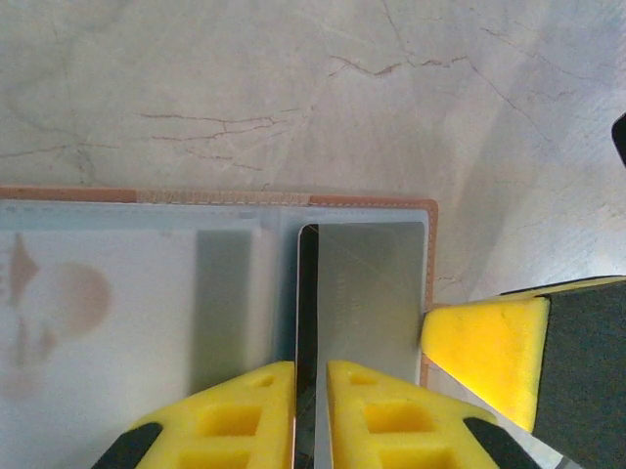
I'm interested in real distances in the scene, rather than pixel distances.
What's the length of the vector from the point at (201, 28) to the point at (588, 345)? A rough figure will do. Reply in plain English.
Just about 116 mm.
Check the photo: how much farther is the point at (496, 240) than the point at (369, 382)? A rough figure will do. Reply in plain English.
95 mm behind.
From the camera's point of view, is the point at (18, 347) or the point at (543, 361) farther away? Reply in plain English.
The point at (543, 361), it's more distant.
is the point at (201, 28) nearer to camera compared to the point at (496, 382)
yes
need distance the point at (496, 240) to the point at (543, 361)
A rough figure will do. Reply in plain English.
Around 87 mm.
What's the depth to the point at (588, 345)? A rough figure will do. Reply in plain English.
It's roughly 93 mm from the lens.
